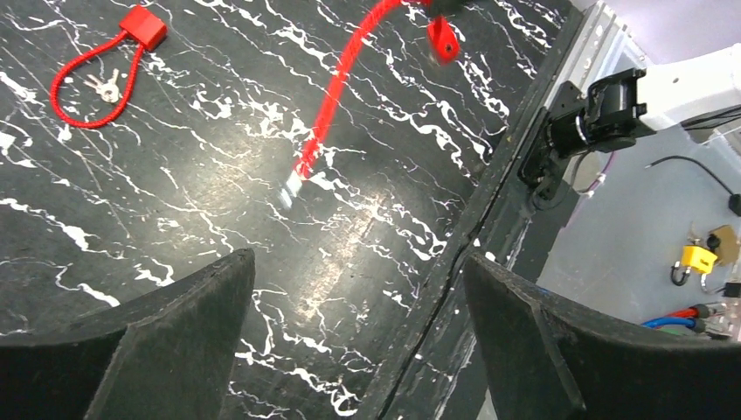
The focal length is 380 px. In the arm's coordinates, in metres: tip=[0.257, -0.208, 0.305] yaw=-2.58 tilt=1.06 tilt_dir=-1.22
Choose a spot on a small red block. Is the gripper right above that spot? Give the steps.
Small red block: at (140, 24)
Where the gripper would land: (267, 265)
Error right in the image ≈ -0.140 m
Error up in the image ≈ 0.243 m
Image right, in the arm's axes = (cos(yaw), sin(yaw)) = (cos(-2.58), sin(-2.58)) = (-0.846, -0.533)
Image up, in the arm's axes = (-sin(yaw), cos(yaw)) = (0.533, -0.846)
Move = error right * image right + error up * image up = -0.140 * (-0.846, -0.533) + 0.243 * (0.533, -0.846) = (0.248, -0.131) m
Target = tip + move = (0.257, -0.208) + (0.248, -0.131) = (0.505, -0.339) m
Length of the move = sqrt(0.248^2 + (-0.131)^2) = 0.280 m
Lined up (within 0.02 m)? 0.280 >= 0.02, so no
